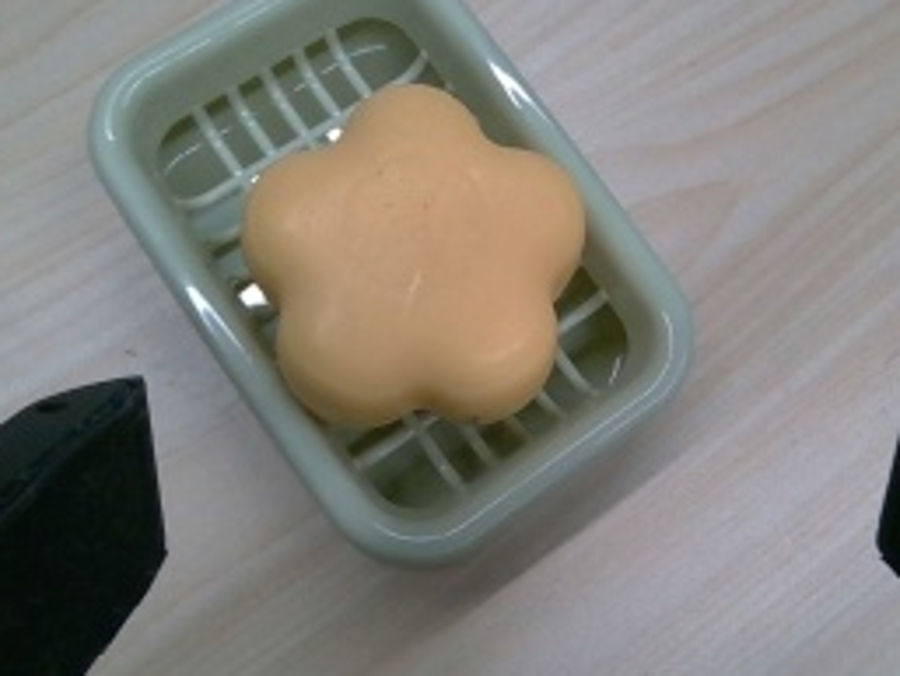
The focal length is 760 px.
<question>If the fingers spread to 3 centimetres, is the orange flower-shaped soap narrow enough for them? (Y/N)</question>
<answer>N</answer>
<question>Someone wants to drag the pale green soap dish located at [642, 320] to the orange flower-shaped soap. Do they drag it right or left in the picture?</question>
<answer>left</answer>
